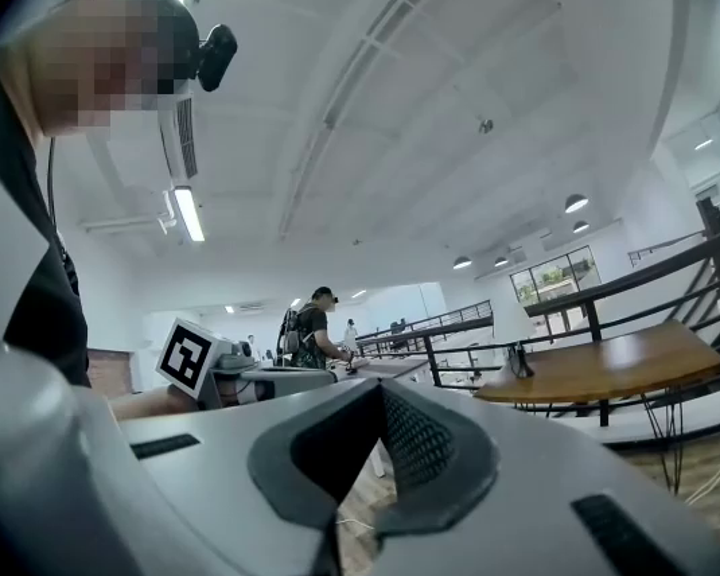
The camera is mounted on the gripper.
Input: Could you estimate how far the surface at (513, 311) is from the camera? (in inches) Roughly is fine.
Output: 32 inches.
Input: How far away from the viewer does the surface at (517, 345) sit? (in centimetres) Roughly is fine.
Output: 80 centimetres.
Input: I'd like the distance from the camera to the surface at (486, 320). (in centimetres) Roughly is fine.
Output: 137 centimetres.
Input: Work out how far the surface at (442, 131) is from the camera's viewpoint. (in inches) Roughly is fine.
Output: 97 inches.
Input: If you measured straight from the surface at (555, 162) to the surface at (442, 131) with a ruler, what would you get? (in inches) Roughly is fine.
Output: 120 inches.
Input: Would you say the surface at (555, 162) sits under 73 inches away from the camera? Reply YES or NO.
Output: NO.
